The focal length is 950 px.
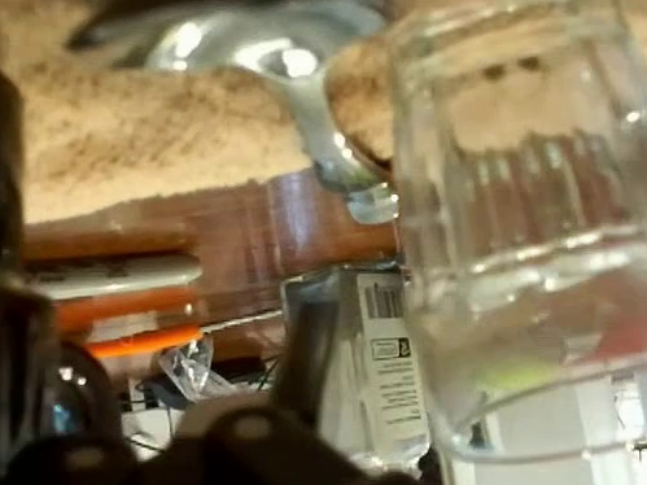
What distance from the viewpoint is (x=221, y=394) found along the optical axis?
1.898 ft

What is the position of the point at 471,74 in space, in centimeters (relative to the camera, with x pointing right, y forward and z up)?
(2.1, 13.4, 2.4)

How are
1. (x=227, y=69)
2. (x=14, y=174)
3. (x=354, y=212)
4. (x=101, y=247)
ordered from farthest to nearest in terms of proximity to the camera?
(x=101, y=247) → (x=354, y=212) → (x=227, y=69) → (x=14, y=174)

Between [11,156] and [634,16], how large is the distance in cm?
9.3

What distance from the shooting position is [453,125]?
0.13m

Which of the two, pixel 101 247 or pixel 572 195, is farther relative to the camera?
pixel 101 247

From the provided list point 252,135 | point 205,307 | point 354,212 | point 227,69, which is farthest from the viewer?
point 205,307

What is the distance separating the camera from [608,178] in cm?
12.6

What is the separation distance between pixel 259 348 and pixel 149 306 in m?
0.20

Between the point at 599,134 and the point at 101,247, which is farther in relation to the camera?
the point at 101,247

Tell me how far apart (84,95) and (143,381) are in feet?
2.40

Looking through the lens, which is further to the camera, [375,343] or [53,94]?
[375,343]

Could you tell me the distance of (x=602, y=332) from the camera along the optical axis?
12.4cm

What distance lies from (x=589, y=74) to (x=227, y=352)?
0.52 metres

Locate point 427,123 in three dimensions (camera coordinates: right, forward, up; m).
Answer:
(0.015, 0.137, 0.017)

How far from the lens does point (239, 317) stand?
48.7 centimetres

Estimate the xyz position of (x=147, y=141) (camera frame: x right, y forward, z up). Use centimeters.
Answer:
(-3.1, 17.4, 1.8)

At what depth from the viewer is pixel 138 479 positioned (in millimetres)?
115

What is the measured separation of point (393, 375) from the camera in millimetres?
401

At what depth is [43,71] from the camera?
0.14 metres

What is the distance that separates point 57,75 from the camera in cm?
14.3

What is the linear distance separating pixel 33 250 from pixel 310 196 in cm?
8.6
